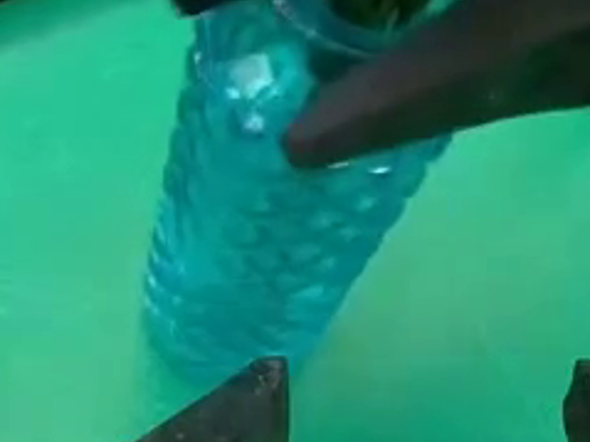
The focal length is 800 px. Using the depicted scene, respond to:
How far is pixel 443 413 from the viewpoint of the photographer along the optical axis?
9.32 inches

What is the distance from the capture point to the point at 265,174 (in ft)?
0.499

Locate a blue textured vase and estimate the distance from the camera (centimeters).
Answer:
(267, 196), 15.7 centimeters

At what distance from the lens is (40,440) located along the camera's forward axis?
0.683 ft

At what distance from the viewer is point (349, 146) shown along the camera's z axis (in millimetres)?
125

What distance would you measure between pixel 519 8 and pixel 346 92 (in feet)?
0.092

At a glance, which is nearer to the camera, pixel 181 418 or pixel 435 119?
pixel 181 418

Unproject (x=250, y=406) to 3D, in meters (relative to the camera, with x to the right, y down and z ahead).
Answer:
(-0.005, 0.021, 0.088)

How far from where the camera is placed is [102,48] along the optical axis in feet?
0.996

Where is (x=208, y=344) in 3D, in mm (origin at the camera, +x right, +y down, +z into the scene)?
(-22, 32, 209)

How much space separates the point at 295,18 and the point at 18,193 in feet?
0.490

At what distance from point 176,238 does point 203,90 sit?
45mm

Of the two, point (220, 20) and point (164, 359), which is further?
point (164, 359)

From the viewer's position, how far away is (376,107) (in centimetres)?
12.1

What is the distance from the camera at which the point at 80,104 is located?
283mm

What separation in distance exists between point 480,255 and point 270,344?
10.3 centimetres

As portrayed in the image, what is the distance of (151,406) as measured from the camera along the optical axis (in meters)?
0.220

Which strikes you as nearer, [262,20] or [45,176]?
[262,20]
